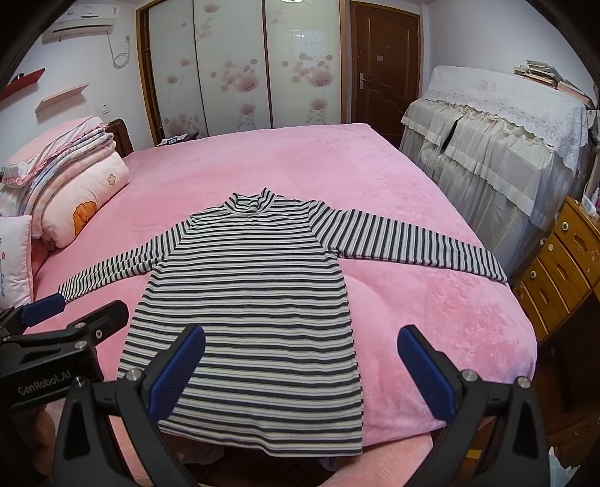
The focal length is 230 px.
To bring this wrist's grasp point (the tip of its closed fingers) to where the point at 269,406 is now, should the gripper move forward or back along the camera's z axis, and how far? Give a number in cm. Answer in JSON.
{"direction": "forward", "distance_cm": 14.4}

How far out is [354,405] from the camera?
269 mm

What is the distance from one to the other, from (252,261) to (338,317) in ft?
0.697

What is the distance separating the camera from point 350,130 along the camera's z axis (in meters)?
1.281

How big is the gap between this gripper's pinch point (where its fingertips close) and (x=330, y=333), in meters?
0.239

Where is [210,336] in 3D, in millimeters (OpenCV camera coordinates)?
(-150, 129, 349)

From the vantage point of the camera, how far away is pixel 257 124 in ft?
6.533

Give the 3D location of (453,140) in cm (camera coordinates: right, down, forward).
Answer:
(92.7, -72.0, 103.1)

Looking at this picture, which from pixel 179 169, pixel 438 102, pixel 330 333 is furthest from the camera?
pixel 438 102

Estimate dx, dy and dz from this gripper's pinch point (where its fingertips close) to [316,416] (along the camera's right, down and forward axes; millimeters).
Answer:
(21, 181, 135)

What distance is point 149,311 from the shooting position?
382mm

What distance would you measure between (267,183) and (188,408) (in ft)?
2.258

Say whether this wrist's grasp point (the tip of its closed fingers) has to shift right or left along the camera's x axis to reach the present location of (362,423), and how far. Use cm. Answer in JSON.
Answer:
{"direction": "right", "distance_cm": 8.4}

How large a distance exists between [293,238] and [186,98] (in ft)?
7.630

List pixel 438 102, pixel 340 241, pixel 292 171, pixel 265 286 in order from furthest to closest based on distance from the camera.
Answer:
pixel 438 102 → pixel 292 171 → pixel 340 241 → pixel 265 286

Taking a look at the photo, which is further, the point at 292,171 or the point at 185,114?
the point at 185,114

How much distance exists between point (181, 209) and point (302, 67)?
1891mm

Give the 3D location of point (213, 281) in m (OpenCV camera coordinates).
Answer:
(-0.175, 0.046, 0.436)

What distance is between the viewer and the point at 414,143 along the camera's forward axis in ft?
5.086

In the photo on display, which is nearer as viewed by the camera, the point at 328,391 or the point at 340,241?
the point at 328,391

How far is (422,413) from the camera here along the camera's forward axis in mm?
247

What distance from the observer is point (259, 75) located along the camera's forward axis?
162.3cm

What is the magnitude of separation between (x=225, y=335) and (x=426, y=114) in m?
1.874

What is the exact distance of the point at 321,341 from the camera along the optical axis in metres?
0.341

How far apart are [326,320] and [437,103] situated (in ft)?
5.919

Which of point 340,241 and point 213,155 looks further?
point 213,155

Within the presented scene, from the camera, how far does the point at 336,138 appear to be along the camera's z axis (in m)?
1.146
